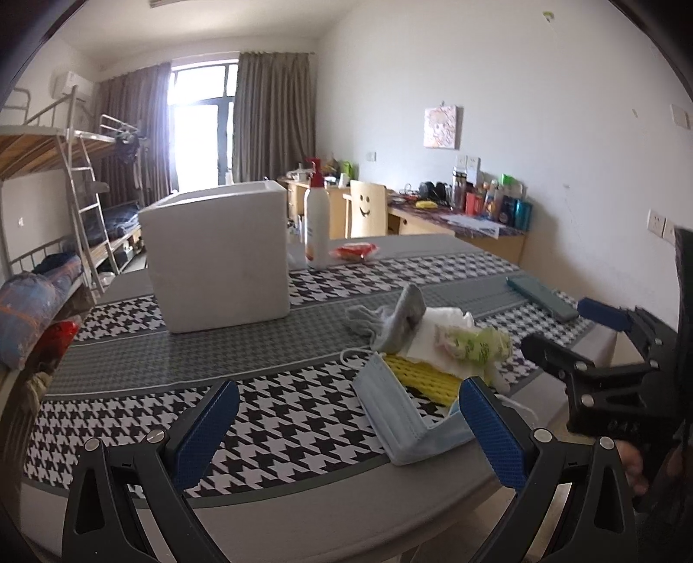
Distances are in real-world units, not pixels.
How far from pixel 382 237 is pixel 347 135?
8.089 feet

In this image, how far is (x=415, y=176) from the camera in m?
1.76

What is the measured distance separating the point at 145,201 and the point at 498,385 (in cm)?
396.5

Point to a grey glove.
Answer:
[390,318]

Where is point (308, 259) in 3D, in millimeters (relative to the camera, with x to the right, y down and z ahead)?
(-73, -77, 482)

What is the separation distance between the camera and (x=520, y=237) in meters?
1.06

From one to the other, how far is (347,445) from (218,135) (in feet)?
13.37

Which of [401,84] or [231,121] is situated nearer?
[401,84]

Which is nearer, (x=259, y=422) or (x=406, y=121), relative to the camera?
(x=259, y=422)

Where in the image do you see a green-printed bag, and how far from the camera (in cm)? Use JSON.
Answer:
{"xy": [474, 347], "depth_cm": 23.4}

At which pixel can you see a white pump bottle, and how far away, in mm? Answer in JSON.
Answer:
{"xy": [316, 221], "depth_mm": 440}

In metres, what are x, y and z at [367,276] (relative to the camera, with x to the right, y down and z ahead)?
(0.033, -0.045, 0.463)

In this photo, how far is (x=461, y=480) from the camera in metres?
0.15

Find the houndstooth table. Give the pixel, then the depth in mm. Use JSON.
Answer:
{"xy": [282, 416], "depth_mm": 206}

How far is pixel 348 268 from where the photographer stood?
0.49 meters

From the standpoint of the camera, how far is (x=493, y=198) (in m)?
1.13

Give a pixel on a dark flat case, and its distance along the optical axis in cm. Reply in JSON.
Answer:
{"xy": [544, 297], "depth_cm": 40.2}

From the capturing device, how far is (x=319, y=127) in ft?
10.25

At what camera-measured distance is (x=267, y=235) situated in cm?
27.6

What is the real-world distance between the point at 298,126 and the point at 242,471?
4.04 meters

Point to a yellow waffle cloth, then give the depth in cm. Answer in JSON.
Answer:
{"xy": [422, 375], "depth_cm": 23.9}

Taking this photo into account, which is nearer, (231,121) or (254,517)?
(254,517)

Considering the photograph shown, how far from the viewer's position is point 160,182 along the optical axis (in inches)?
103.49
